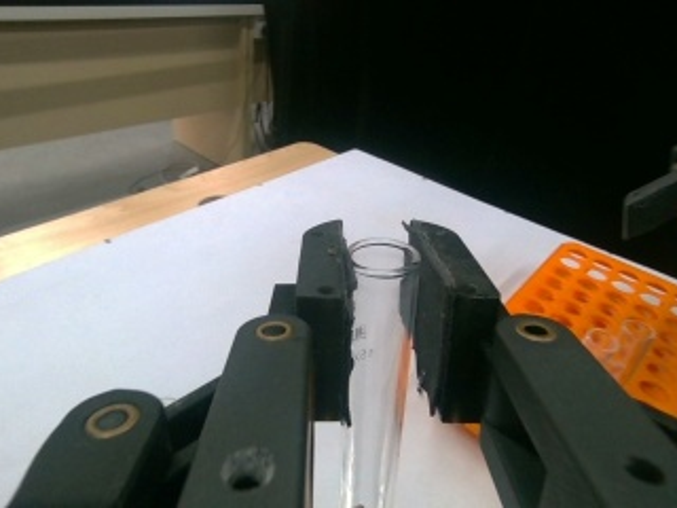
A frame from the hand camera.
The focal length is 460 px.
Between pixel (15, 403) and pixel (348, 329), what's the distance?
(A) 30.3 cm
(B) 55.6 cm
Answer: (A) 30.3 cm
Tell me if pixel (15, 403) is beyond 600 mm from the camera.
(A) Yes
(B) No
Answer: (B) No
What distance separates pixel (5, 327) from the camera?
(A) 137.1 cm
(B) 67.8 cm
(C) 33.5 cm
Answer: (C) 33.5 cm
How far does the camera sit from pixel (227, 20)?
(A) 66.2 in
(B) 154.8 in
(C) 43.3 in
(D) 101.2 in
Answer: (A) 66.2 in
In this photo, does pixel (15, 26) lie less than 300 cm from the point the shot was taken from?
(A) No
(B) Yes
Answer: (B) Yes
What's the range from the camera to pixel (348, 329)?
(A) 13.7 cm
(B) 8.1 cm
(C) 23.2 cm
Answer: (B) 8.1 cm
